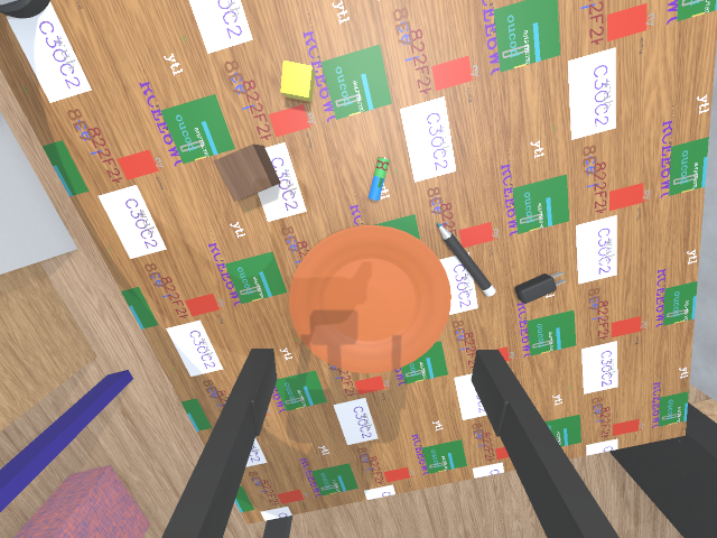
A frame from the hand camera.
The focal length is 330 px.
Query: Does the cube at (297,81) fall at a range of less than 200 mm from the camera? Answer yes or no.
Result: No.
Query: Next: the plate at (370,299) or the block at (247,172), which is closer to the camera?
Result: That would be the block.
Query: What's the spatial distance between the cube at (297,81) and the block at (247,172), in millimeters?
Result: It's about 109 mm.
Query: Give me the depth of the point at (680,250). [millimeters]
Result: 443 mm.
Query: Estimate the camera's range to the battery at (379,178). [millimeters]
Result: Roughly 394 mm from the viewpoint.
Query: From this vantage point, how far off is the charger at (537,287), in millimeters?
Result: It's roughly 437 mm from the lens.
